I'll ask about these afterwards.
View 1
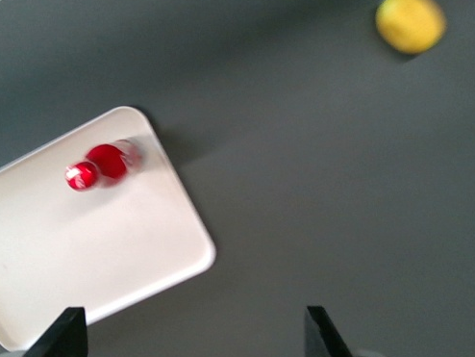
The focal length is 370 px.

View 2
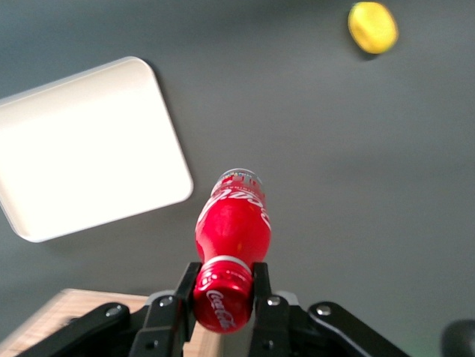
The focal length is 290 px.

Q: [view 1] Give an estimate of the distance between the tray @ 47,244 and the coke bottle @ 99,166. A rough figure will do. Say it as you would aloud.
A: Twenty-two centimetres
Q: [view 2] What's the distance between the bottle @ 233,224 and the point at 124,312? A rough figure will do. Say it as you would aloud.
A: Seven centimetres
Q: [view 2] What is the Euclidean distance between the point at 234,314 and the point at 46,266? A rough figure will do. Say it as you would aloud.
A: Sixty centimetres
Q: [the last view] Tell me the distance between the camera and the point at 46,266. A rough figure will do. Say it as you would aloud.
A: Fifty-seven centimetres
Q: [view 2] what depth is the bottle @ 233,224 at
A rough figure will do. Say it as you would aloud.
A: Sixteen centimetres
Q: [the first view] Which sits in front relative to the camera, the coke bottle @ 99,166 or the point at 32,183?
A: The coke bottle @ 99,166
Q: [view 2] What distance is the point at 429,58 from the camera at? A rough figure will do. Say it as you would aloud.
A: Forty-five centimetres
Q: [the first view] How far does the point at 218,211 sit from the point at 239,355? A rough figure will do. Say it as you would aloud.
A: Twenty-three centimetres
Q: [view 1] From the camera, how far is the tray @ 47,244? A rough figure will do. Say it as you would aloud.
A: Fifty-three centimetres
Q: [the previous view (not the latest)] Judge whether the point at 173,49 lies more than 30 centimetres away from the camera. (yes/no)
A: Yes
